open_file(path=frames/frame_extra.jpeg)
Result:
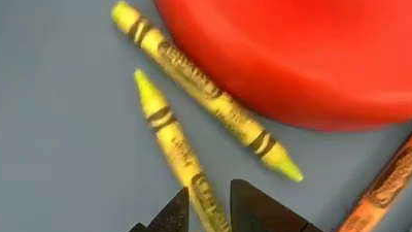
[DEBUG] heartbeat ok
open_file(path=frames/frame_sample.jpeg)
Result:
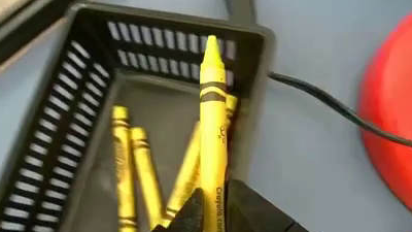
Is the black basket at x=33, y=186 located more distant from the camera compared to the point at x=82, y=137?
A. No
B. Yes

A

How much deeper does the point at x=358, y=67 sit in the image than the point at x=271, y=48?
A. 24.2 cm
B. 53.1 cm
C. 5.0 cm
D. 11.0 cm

C

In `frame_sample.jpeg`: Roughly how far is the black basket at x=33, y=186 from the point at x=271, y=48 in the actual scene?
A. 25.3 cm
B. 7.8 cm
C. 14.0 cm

C

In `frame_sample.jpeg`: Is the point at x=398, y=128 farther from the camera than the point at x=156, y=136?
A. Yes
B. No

B

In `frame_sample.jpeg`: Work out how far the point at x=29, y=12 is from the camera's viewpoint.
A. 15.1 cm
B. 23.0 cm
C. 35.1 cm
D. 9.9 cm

B

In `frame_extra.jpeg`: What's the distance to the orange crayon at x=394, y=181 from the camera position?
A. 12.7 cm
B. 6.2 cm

A

